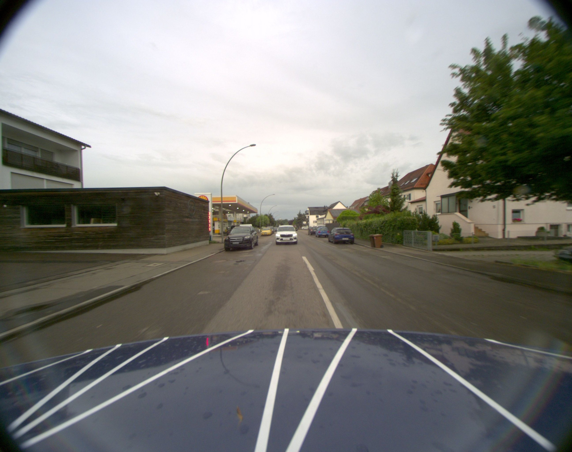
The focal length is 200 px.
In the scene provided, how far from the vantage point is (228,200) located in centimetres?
2788

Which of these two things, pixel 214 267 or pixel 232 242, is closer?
pixel 214 267

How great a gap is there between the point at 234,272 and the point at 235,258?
362cm

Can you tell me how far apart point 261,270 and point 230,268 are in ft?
4.87

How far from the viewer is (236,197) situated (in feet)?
91.5

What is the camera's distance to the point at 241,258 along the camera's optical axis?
10848mm

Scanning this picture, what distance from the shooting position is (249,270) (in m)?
7.99

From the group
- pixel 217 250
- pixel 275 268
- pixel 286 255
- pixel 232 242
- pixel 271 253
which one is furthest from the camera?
pixel 217 250

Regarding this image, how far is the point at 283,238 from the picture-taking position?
660 inches

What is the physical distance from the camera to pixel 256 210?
156 ft

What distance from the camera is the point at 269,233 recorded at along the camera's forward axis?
36.8 m

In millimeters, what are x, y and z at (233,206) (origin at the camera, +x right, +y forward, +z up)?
(-9369, 35222, 3756)

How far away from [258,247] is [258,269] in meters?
8.12

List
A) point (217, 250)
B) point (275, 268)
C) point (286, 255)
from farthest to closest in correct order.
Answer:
point (217, 250) → point (286, 255) → point (275, 268)

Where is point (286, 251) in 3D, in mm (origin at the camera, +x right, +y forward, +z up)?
(-43, 13406, -1519)

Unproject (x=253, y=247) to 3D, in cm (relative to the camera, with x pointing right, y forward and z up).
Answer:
(-241, 1456, -143)

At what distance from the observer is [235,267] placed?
8681 millimetres

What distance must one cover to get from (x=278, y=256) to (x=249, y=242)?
351 centimetres

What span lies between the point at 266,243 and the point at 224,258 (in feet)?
26.2

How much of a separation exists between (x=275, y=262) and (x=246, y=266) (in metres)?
1.42

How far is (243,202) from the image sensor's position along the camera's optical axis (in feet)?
106

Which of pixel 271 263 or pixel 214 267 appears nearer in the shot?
pixel 214 267

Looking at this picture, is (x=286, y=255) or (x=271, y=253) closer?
(x=286, y=255)
